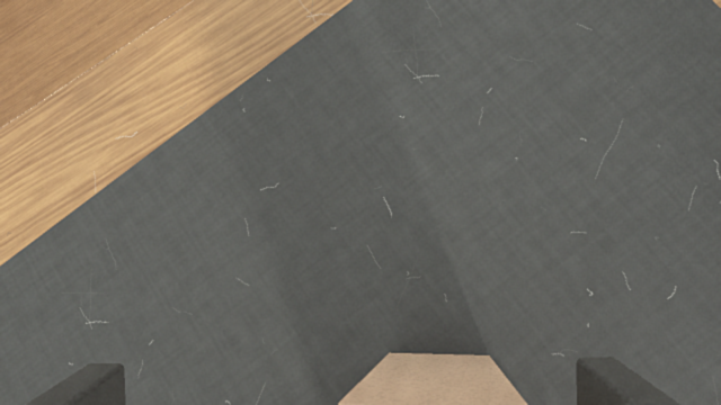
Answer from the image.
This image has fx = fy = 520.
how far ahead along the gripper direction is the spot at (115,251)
approximately 9.2 centimeters
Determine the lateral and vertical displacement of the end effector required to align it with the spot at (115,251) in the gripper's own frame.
10.0 centimeters left / 2.4 centimeters up
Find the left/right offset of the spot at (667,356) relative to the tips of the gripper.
10.6 centimeters right
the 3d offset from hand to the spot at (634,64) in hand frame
10.5 centimeters right / 9.7 centimeters up / 7.8 centimeters forward
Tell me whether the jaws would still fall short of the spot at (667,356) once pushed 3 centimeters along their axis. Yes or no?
yes
